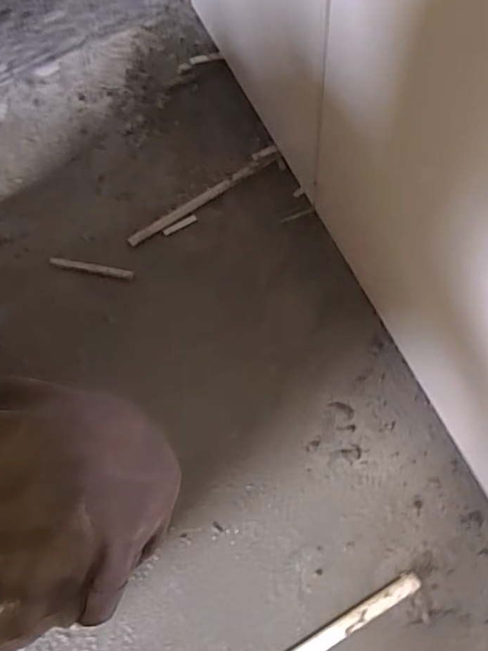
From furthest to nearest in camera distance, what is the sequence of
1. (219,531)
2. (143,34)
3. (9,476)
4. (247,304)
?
(143,34) → (247,304) → (219,531) → (9,476)

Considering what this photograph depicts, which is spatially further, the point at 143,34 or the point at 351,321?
the point at 143,34

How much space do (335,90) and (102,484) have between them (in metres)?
0.416

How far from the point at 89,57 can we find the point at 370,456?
69.2 centimetres

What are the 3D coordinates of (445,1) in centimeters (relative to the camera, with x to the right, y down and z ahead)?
(14.4, -22.5, 39.6)

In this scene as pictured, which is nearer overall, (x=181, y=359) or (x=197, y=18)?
(x=181, y=359)

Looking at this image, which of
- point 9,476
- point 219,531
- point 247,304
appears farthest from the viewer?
point 247,304

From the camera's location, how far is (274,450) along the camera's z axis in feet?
2.274

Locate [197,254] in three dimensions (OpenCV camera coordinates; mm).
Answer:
(-56, -91, 778)

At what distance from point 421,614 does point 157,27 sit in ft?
2.899

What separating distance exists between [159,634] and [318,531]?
0.219m

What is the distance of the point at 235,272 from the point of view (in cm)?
76.0

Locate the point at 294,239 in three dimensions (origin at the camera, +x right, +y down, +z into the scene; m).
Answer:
(0.074, -0.112, 0.763)

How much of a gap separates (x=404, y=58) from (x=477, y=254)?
0.169 metres

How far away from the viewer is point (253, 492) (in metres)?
0.679

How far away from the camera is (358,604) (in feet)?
2.017

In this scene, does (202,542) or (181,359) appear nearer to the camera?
(202,542)

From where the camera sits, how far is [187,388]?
0.723 metres

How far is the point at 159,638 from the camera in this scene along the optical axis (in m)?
0.635

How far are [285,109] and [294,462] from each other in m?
0.461

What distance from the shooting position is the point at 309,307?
73.4 cm

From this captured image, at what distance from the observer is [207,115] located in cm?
83.9

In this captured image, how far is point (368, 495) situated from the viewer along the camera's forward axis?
667mm
